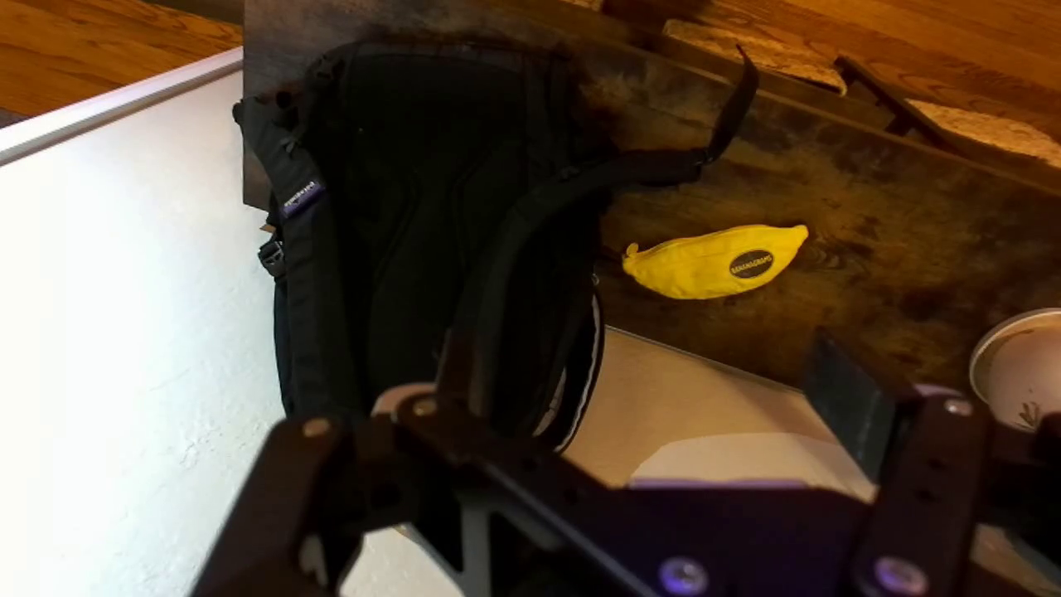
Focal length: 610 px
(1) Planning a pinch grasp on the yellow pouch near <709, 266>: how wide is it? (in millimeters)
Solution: Around 75 mm.
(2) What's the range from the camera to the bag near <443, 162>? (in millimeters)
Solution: Around 677 mm.
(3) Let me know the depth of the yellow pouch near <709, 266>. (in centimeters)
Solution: Around 71.7 cm.
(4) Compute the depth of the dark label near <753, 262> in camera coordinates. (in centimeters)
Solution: Around 70.4 cm.
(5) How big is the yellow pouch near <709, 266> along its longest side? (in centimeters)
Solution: Around 19.0 cm.
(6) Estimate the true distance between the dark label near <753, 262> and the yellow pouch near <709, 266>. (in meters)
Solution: Around 0.049 m.
